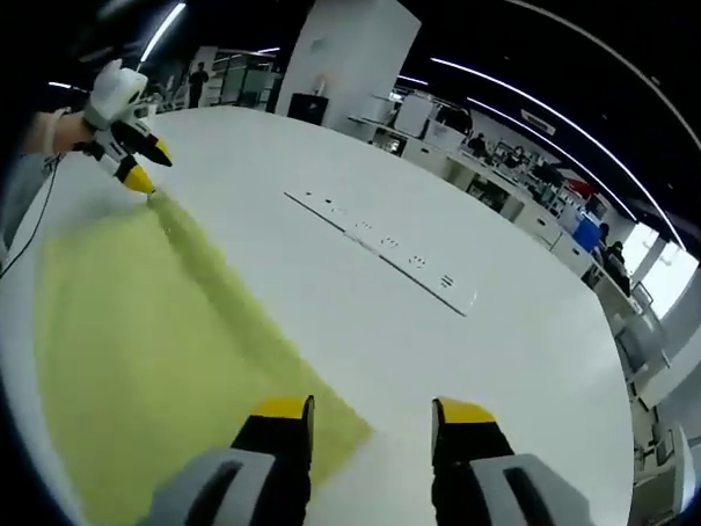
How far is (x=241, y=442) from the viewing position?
0.060m

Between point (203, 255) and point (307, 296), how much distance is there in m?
0.110

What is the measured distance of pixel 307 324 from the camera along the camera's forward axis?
181 millimetres

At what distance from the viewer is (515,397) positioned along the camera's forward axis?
0.538 feet

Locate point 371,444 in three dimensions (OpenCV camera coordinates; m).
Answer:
(0.011, 0.111, 0.119)

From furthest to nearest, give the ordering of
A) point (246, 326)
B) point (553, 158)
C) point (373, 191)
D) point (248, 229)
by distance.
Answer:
1. point (553, 158)
2. point (373, 191)
3. point (248, 229)
4. point (246, 326)

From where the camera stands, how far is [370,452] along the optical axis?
4.53 inches

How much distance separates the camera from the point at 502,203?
371.7cm

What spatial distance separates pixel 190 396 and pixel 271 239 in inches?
7.00

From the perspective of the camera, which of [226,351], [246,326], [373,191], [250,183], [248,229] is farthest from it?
[373,191]

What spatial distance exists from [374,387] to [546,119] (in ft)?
20.661

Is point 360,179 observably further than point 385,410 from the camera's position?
Yes

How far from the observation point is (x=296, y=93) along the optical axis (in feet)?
6.933

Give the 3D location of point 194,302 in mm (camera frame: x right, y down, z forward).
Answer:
(-122, 28, 159)

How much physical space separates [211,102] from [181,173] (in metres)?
5.494

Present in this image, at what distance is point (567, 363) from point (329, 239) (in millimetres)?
366

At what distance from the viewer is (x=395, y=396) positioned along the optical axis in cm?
15.0

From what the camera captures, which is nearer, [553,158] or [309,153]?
[309,153]

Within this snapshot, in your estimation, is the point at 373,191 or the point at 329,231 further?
the point at 373,191

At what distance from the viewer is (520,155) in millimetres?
4188

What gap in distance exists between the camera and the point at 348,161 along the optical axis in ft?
1.803

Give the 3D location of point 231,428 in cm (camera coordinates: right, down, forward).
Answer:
(-6.9, 9.0, 10.2)

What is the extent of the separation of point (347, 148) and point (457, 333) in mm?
616
